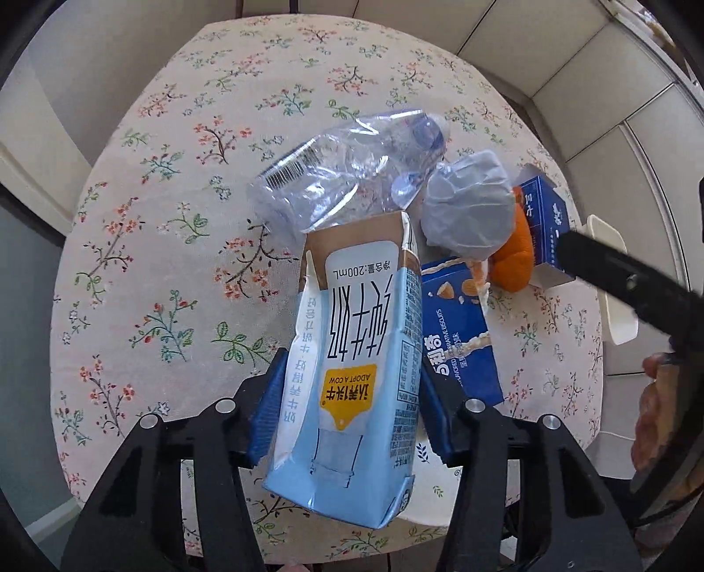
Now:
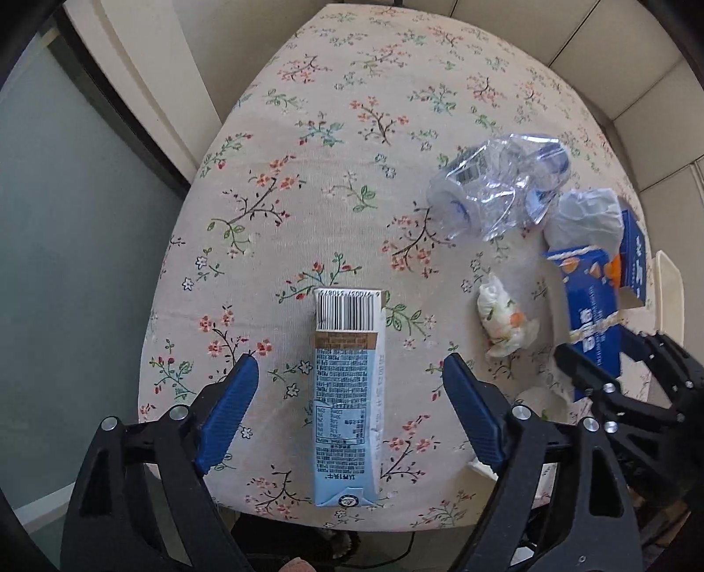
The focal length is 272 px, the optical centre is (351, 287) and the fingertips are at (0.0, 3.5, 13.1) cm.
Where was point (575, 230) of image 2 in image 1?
[448, 214]
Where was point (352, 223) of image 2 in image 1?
[185, 256]
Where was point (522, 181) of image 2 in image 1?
[377, 166]
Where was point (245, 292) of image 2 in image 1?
[107, 341]
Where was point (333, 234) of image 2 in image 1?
[168, 271]
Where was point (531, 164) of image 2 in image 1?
[393, 145]
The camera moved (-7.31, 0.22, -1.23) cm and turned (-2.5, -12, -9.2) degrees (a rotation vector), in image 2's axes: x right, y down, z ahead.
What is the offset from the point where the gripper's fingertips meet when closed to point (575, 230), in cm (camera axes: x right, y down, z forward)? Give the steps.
Same point in image 1: (448, 214)
Lens distortion: too large to triangulate
Estimated depth ~ 15.3 cm
Right of the camera ~ 17.2 cm
Down from the camera ~ -4.4 cm
Offset = (right, down, depth) - fingertips = (17.2, -4.4, 15.3) - (0.0, 3.5, 13.1) = (17.2, -7.9, 2.2) cm
Is that point where the fingertips would close? no
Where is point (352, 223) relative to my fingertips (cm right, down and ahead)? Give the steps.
Same point in image 1: (185, 256)
Lens distortion: too large to triangulate
Estimated depth ~ 19.0 cm
Right of the camera = (x - centre x) * depth / focal length = (352 - 351) * 19.0 / 272 = 0.1 cm
Down from the camera = (y - centre y) * depth / focal length = (223 - 287) * 19.0 / 272 = -4.5 cm
Offset = (right, down, depth) - fingertips = (0.1, -4.5, 19.0) - (0.0, 3.5, 13.1) = (0.1, -8.0, 5.9) cm
Is that point where the fingertips would close? no
